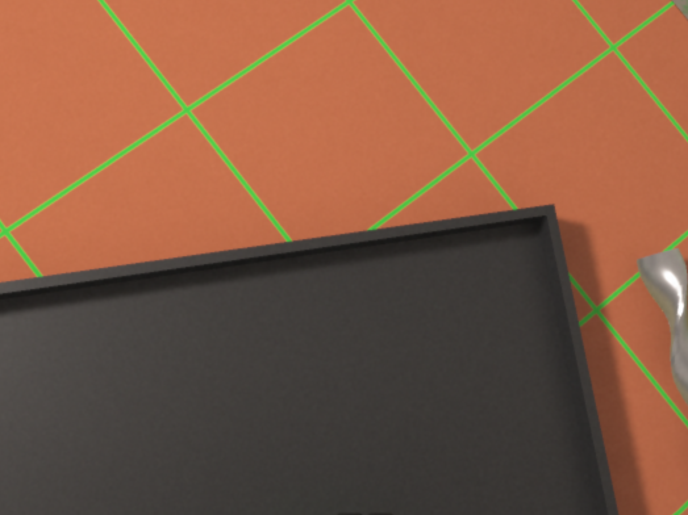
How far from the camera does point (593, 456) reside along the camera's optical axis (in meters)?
0.196

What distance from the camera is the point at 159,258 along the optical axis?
0.674 ft

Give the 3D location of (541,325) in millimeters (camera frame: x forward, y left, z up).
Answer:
(208, -52, -18)

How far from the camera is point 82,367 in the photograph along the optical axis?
19.6cm

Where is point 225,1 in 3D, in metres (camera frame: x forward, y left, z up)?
(0.219, 0.032, 0.069)

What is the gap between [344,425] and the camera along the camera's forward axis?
0.199 meters

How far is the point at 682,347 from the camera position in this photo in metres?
0.203

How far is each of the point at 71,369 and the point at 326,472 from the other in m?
0.066

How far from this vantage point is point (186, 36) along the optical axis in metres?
0.217

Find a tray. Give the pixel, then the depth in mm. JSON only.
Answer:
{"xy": [267, 432], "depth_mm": 197}

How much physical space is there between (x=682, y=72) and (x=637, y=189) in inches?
1.53

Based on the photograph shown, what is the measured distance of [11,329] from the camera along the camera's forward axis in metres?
0.196

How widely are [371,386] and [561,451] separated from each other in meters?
0.051

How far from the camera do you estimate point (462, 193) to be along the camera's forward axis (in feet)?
0.707
